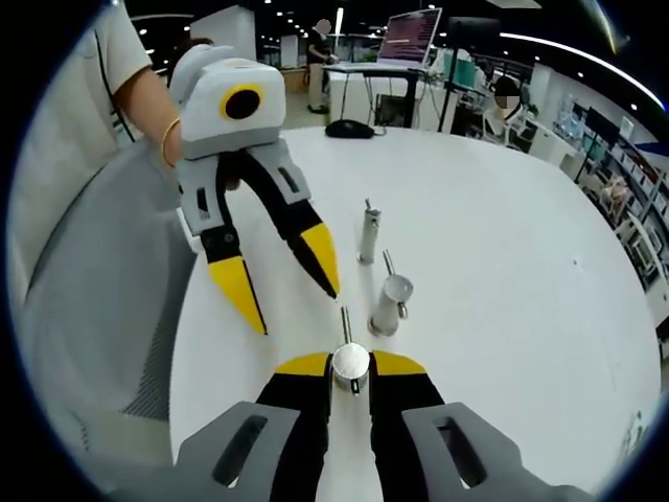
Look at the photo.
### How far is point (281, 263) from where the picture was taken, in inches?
8.8

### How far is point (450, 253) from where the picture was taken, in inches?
9.3

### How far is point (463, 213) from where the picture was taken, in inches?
11.2

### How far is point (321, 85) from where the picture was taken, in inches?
109.3

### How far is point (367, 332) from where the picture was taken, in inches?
7.1

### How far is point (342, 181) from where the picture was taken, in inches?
12.7

